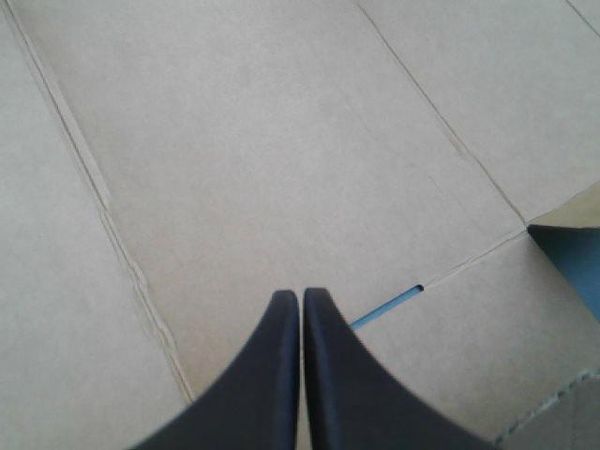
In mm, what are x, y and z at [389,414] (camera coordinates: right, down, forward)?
(13, 30, 66)

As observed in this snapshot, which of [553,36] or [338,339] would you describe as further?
[553,36]

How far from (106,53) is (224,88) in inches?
3.18

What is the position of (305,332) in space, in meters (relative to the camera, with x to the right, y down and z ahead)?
(0.002, 0.028, 0.101)

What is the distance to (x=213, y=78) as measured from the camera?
0.288 meters

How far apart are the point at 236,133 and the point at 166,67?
6.7 centimetres

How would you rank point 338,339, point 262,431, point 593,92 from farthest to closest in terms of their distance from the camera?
point 593,92, point 338,339, point 262,431

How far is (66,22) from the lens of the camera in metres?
0.300

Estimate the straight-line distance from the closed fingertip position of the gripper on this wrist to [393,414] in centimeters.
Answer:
5.6

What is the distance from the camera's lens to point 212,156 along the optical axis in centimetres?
26.8

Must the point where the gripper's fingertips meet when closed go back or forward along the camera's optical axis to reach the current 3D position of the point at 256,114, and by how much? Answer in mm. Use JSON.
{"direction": "forward", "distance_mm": 158}

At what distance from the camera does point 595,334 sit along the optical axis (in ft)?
0.748

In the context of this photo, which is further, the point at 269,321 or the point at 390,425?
the point at 269,321

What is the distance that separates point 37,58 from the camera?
0.287 metres

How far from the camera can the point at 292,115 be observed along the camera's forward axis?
27.7 cm

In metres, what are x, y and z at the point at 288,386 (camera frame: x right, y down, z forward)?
(-0.001, 0.030, 0.075)

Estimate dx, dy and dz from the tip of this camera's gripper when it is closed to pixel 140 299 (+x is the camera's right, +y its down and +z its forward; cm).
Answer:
(-8.1, 1.8, 11.6)

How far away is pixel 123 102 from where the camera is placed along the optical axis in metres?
0.283

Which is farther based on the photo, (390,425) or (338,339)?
(338,339)

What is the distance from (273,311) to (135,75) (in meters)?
0.233

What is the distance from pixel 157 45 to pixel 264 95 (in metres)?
0.080

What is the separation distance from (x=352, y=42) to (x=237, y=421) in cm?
27.1

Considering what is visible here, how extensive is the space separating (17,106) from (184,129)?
0.099m

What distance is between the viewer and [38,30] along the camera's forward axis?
29.7 cm

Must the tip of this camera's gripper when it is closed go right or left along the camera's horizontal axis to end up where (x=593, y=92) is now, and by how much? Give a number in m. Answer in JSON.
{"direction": "right", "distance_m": 0.176}

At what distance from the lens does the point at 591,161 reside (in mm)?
263

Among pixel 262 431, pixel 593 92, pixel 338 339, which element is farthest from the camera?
pixel 593 92
